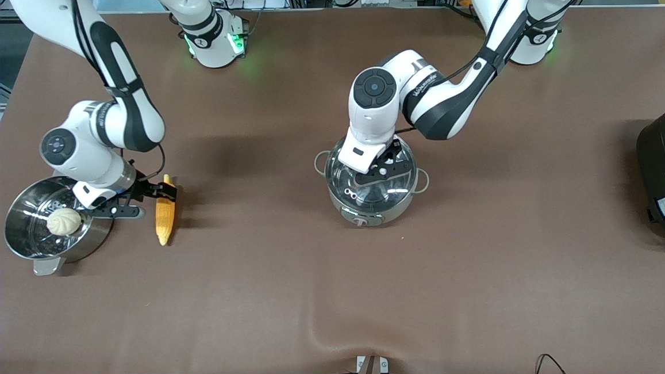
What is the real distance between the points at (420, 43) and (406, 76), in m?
0.736
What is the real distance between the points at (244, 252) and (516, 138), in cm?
87.6
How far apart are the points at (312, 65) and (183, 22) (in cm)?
39.8
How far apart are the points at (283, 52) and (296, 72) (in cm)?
9.1
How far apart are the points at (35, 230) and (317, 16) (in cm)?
109.5
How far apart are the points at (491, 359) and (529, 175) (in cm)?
52.7
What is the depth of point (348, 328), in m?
0.979
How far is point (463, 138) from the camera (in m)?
1.172
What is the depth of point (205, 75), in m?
1.274
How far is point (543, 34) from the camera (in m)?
1.135
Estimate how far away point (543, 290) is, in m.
1.011
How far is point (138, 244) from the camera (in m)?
1.079
